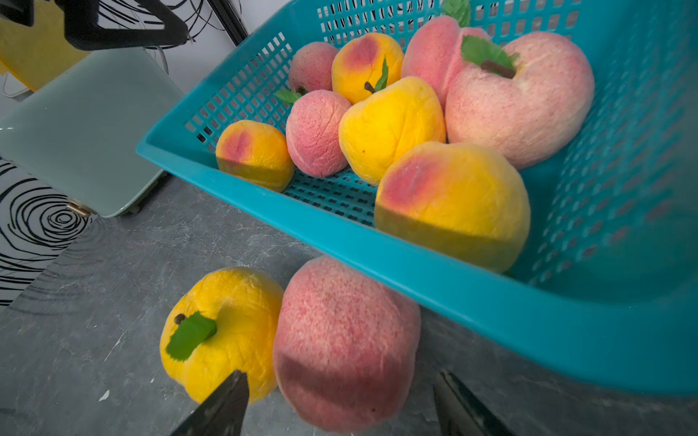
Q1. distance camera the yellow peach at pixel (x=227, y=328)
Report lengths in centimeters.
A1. 13.2

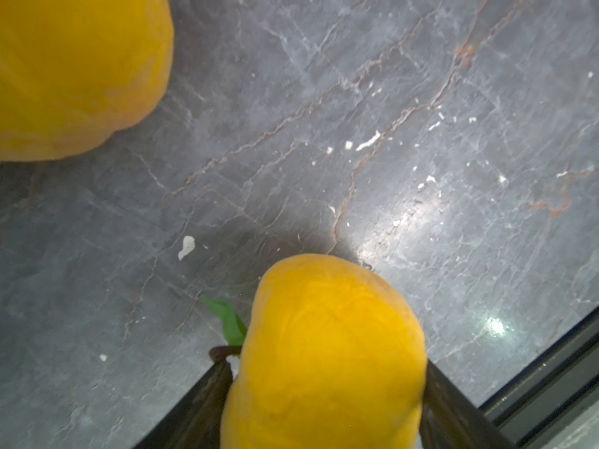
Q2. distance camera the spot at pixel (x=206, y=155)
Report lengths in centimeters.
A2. 11.6

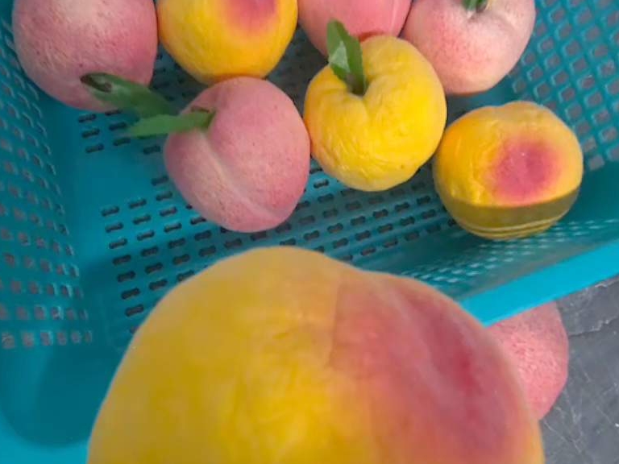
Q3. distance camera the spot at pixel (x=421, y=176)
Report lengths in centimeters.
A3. 34.1

